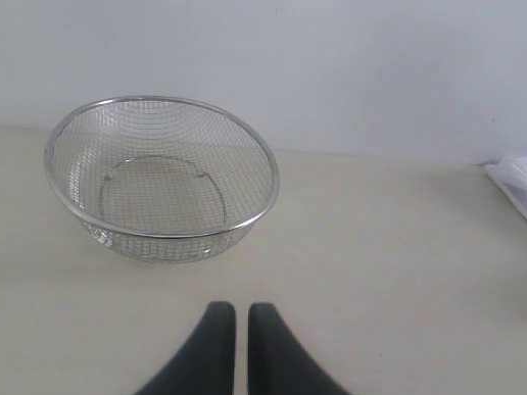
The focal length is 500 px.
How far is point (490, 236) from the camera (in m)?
0.544
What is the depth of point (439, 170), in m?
0.678
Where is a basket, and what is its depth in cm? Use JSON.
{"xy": [168, 179], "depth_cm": 57.7}
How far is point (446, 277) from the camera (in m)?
0.470
